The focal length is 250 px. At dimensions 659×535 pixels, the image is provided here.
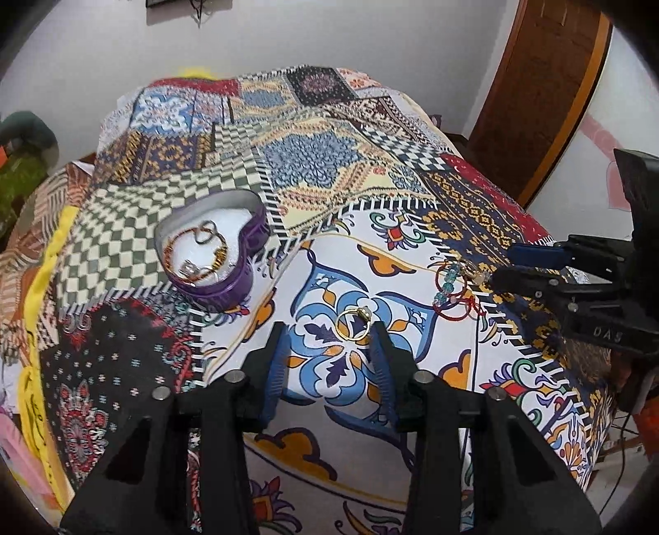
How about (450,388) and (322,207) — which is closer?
(450,388)

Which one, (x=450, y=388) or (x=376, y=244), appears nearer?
(x=450, y=388)

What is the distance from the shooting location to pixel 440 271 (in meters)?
0.17

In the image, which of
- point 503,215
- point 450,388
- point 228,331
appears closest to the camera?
point 450,388

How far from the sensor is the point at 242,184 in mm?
245

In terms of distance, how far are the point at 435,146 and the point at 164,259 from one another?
536mm

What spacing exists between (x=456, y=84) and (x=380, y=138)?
1.73 meters

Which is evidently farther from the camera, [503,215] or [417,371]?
[503,215]

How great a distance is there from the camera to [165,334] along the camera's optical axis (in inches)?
6.14

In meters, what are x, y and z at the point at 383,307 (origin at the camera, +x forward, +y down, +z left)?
(0.147, 0.025, -0.032)

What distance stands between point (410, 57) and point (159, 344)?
177.3 centimetres

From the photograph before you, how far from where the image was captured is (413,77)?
4.112 ft

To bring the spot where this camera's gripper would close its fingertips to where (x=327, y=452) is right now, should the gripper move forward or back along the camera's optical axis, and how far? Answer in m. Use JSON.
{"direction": "back", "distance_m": 0.041}

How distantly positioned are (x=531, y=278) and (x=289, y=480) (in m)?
0.18

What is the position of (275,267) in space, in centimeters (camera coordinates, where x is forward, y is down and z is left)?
(19.2, 0.2, 4.2)

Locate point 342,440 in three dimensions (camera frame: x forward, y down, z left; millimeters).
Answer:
(94, 79, -6)

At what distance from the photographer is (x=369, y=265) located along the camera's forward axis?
0.17 meters

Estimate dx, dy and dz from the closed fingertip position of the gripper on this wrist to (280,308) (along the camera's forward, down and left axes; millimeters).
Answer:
(21, -8, 30)

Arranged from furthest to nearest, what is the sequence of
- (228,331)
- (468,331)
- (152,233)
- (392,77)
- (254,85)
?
(392,77) → (254,85) → (152,233) → (228,331) → (468,331)

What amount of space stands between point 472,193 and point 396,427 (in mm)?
303

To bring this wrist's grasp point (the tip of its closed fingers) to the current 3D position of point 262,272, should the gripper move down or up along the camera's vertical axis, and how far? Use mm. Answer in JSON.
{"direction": "up", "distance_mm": 29}

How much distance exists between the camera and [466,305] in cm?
14.9

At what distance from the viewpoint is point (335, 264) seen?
0.17 meters

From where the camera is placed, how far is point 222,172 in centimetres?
26.3

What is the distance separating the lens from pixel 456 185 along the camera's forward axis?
29.1 centimetres

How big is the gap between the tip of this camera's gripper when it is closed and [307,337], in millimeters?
13

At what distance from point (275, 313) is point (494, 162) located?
200.0 centimetres
